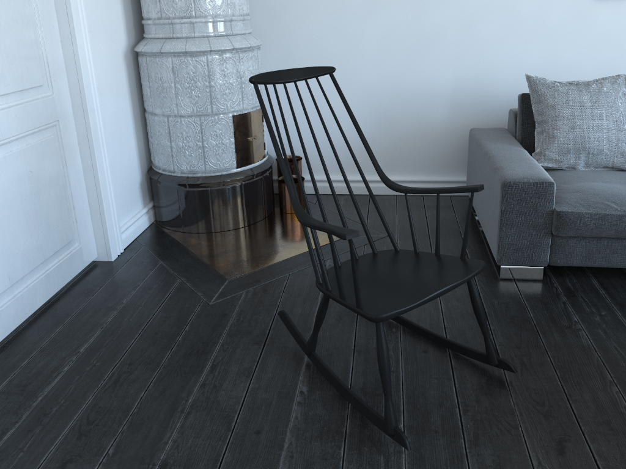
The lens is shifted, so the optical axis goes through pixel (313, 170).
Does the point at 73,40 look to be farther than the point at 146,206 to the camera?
No

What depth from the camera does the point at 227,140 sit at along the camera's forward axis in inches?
118

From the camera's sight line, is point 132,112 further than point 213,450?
Yes

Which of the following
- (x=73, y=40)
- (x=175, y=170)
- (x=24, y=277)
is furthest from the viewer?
(x=175, y=170)

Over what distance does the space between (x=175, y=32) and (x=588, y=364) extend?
2.40 meters

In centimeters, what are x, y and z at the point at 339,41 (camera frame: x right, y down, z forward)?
(17, -80, 335)

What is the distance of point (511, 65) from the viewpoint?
3.26 m

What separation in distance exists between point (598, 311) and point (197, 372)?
1.60m

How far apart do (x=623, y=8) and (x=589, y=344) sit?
2.06 metres

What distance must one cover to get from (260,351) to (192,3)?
5.85ft

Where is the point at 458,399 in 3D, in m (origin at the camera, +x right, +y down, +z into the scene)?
(0.47, 0.74, 1.74)

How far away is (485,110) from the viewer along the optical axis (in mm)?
3361

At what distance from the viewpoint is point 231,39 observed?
2.90 metres

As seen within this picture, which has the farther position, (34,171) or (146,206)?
(146,206)

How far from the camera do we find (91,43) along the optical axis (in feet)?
8.46

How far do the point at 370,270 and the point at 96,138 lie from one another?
155 centimetres

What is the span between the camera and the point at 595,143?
8.61 ft

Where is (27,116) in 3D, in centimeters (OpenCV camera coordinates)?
(-119, -23, 225)

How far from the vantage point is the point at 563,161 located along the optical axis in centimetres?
268

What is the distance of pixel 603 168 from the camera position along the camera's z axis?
2.69 m

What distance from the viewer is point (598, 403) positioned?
5.55 ft

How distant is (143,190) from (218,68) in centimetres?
90

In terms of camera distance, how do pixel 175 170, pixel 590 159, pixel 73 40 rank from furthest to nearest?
pixel 175 170 > pixel 590 159 > pixel 73 40
